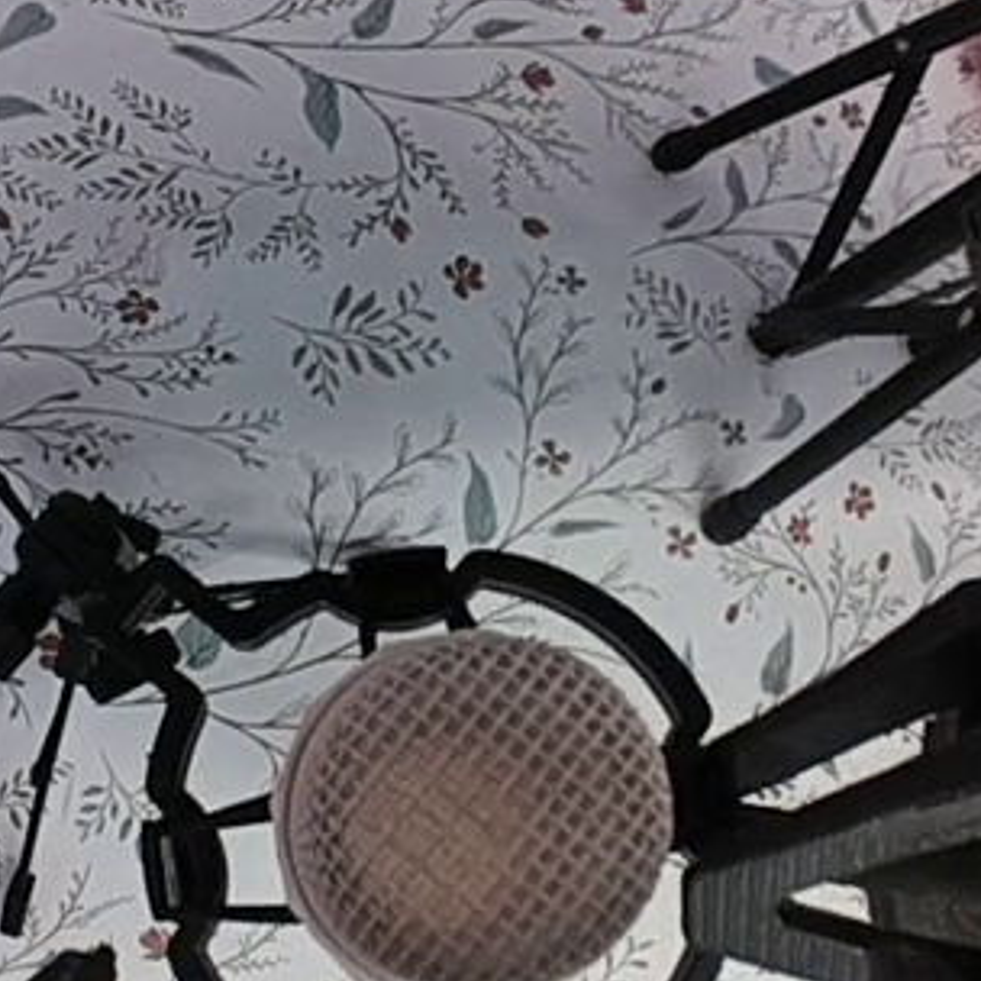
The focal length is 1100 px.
What's the actual width across the beige microphone at [472, 795] in cm? Answer in a sentence.
For the beige microphone at [472, 795], the width is 4.8 centimetres.
